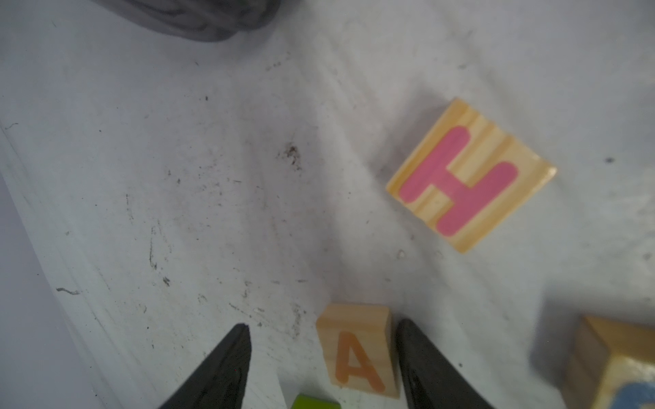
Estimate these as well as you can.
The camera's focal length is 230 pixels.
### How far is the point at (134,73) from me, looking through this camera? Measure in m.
0.129

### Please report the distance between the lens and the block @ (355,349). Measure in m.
0.090

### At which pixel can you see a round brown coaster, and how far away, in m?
Not found.

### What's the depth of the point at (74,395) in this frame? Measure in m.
0.329

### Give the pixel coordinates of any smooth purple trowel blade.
Not in frame.

